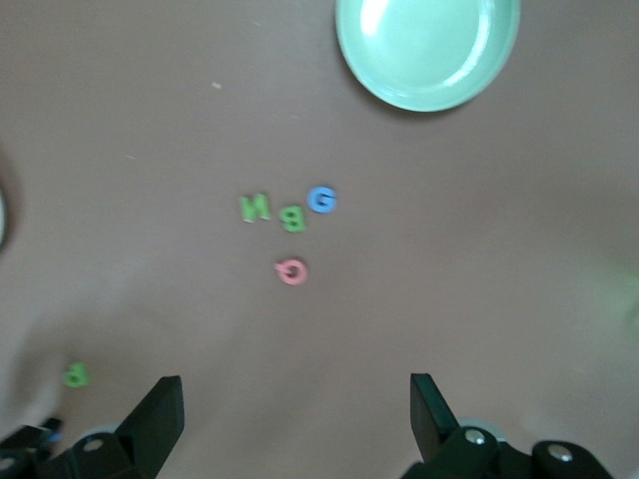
Operator: Need depth of the spot at 132,233 from the camera. In inches, please. Leave out the unit.
Robot: 18.9
Operator: The spot at 264,179 and the spot at 409,361: which is further from the camera?
Robot: spot at 409,361
Operator: What is the Euclidean distance between the spot at 264,179 and the green plate at 427,50 (inches)? Leave out the unit.
Robot: 9.6
Operator: From where the camera sits, does the spot at 615,351 lie nearer than the green plate at 427,50?
Robot: nope
Operator: camera to the spot at 458,83 distance pls
In inches, please. Leave out the unit.
Robot: 17.7
Operator: camera to the spot at 67,455 distance pls
In inches, please. Leave out the unit.
Robot: 4.0
